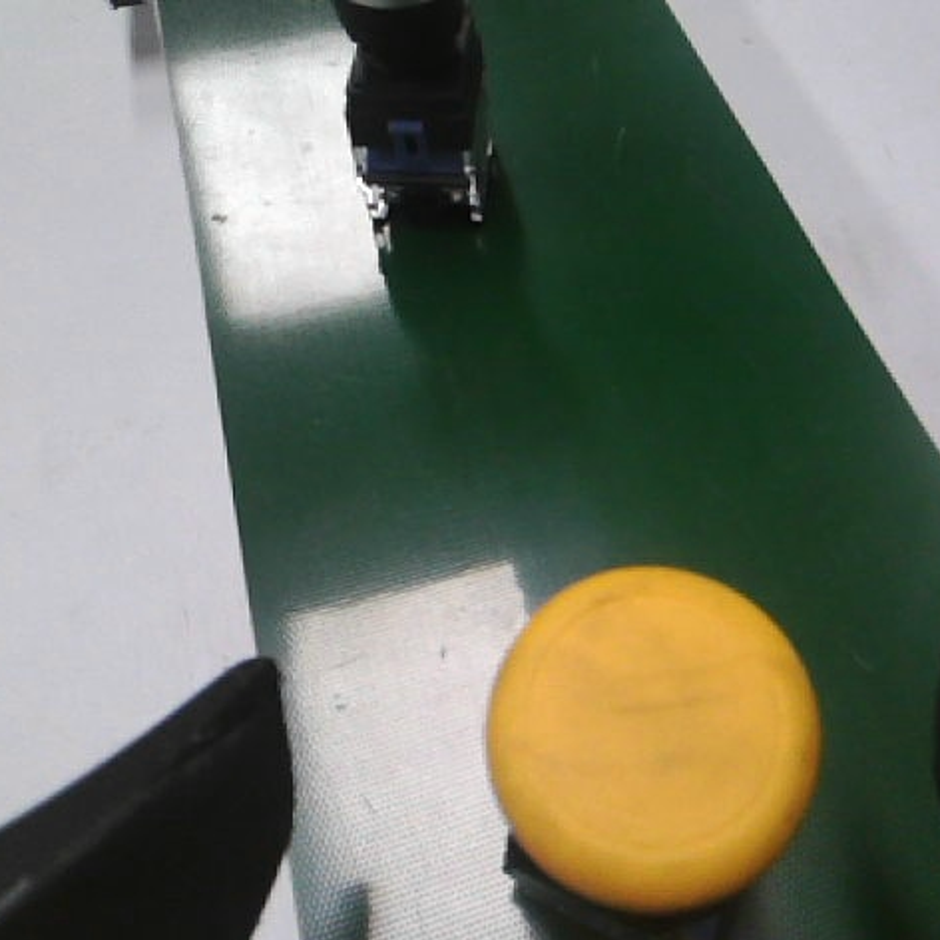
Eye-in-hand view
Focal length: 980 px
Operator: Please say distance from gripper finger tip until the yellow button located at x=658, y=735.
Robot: 0.2 in.
